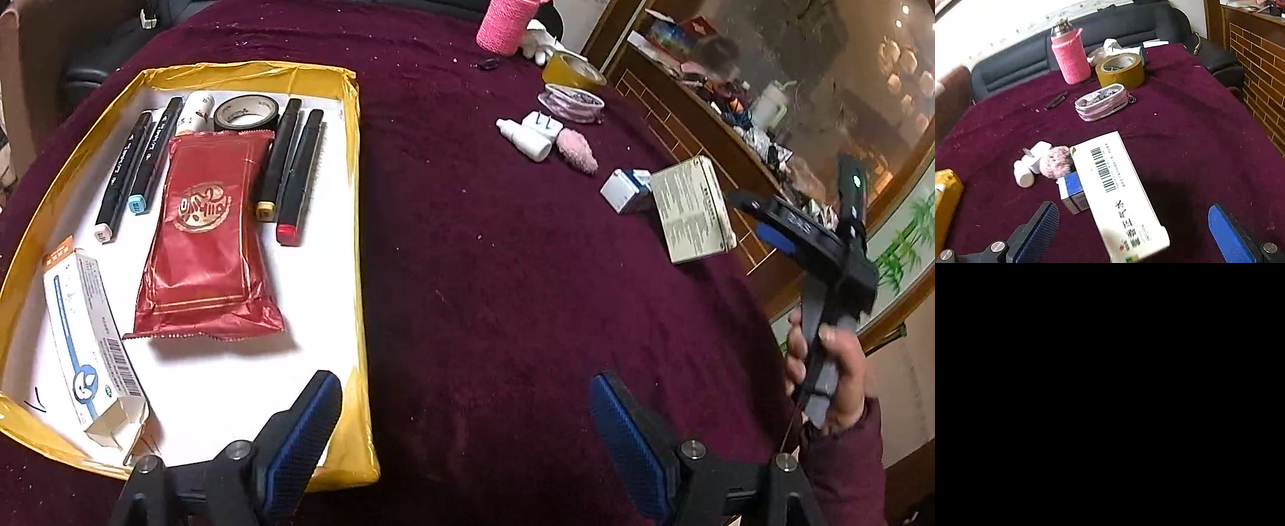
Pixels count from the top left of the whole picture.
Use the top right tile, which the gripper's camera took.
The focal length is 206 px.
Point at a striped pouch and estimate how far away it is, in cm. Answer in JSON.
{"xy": [1100, 102], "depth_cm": 36.1}
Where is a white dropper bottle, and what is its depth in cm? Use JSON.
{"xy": [1023, 173], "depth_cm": 27.9}
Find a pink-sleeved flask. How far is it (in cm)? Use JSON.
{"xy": [1068, 56], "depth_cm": 47.4}
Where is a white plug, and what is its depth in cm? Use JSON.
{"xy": [1037, 153], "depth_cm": 30.4}
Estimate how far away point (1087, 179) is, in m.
0.152
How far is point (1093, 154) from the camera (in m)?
0.160
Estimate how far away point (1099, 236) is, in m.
0.211
